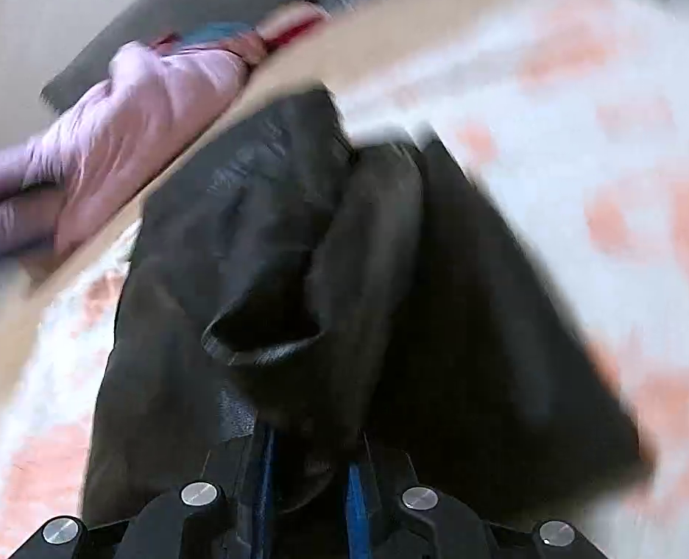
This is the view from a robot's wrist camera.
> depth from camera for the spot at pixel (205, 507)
7.0cm.
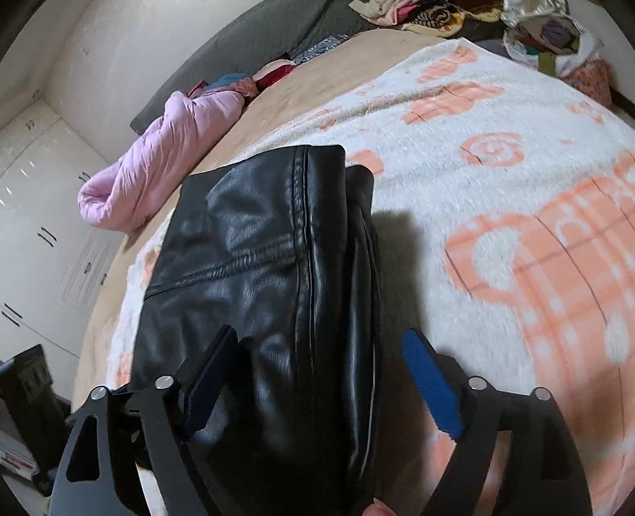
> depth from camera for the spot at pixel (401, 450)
10.3cm.
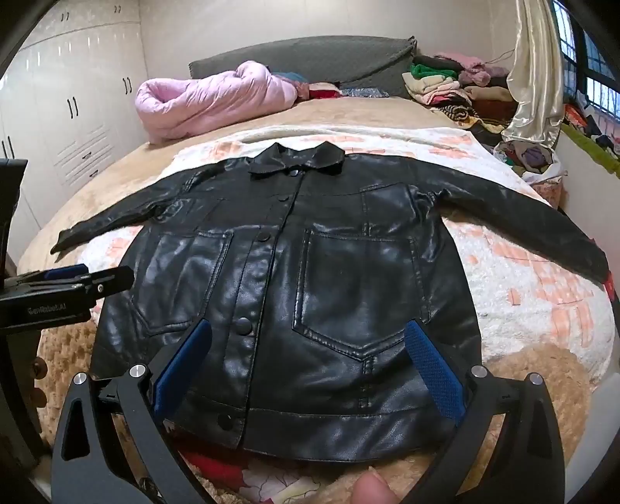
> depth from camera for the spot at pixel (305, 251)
27.2cm.
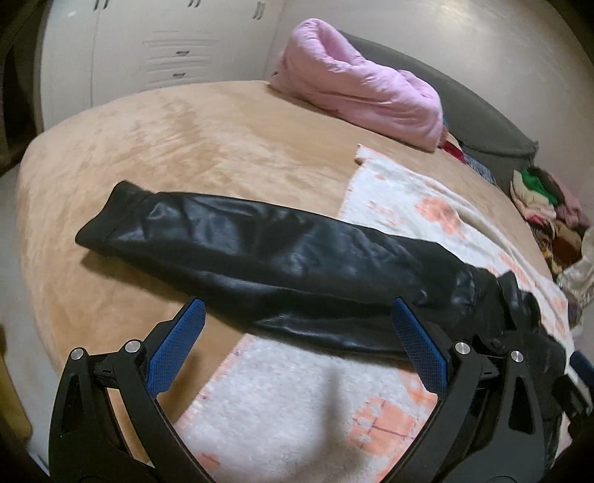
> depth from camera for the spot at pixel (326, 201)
34.1cm.
